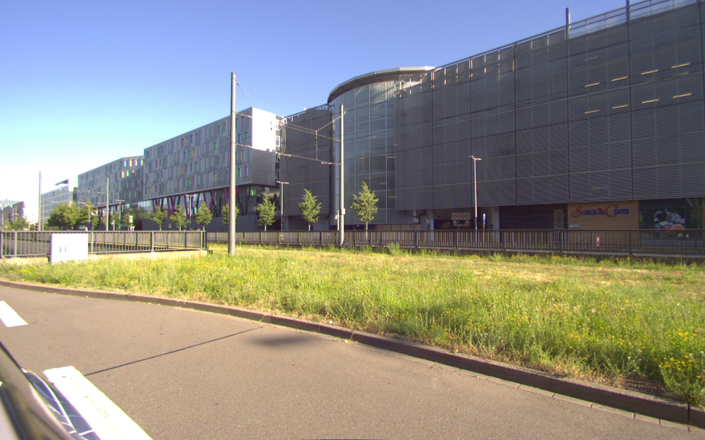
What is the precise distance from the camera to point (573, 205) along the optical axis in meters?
39.2

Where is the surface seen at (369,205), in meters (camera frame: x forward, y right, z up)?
(44.43, 2.77, 1.52)

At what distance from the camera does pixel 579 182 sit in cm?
3867

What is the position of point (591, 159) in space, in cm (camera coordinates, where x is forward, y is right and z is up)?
(3776, 2522, 593)

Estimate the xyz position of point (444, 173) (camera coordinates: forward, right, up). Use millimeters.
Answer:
(48599, 12911, 5836)

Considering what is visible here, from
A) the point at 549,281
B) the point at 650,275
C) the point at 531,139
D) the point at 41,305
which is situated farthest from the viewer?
the point at 531,139

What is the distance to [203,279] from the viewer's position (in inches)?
382

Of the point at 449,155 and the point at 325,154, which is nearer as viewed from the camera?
the point at 449,155

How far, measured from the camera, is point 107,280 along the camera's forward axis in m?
9.27

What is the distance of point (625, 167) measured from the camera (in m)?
35.8

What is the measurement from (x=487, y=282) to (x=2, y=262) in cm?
1643

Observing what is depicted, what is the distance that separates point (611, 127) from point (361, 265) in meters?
35.4

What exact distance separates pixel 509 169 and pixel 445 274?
36756 millimetres

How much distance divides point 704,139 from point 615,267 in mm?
29256

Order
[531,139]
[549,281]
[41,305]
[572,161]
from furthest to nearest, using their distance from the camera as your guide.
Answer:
1. [531,139]
2. [572,161]
3. [549,281]
4. [41,305]

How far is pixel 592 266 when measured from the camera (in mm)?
14501

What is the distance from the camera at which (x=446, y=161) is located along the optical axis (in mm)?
49299

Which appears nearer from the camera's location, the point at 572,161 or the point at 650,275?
the point at 650,275

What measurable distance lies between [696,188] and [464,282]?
36.5 metres

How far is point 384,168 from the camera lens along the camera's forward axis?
5509 cm

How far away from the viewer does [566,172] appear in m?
39.2

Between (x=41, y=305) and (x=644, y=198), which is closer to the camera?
(x=41, y=305)

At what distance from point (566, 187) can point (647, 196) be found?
6.86 metres
